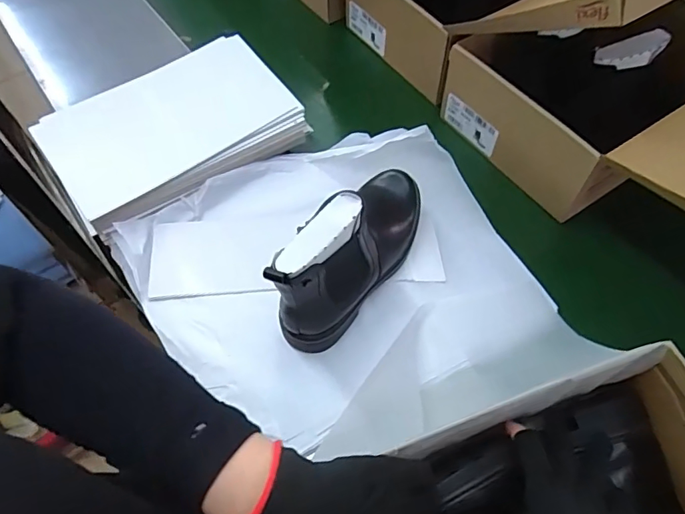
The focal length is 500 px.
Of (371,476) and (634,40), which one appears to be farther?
(634,40)

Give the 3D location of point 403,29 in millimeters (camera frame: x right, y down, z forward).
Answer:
(95, -357, 779)

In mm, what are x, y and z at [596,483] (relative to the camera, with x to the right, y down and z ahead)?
(201, 179, 392)

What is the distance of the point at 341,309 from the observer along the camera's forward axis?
20.22 inches

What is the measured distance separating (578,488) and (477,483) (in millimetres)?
75

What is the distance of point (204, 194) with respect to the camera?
0.639 meters

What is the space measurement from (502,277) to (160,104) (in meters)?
0.531

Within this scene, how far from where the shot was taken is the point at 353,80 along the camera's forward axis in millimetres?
907

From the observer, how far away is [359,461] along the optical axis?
1.073 feet

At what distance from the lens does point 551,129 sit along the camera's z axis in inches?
23.48

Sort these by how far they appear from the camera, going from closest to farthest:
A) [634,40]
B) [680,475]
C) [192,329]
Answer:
[680,475] < [192,329] < [634,40]

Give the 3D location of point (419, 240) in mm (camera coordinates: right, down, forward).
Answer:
(97, -20, 622)

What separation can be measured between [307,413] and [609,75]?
666 millimetres

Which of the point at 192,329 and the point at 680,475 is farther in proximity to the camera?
the point at 192,329

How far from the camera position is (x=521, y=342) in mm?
565

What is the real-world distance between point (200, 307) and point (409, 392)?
0.834 ft

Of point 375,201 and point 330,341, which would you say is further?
point 375,201

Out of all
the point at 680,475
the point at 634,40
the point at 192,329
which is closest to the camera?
the point at 680,475

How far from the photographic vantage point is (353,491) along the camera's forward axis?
30.5cm

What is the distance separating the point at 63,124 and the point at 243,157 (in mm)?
261

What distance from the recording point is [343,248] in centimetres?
45.8

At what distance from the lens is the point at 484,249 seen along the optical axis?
63.4cm

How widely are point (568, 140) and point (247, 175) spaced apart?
401mm
